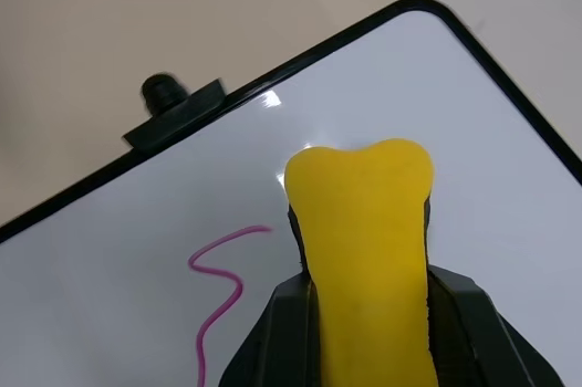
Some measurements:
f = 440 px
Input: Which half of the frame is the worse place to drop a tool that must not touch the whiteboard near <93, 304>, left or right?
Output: Left.
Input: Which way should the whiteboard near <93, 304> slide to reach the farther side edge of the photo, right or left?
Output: Right.
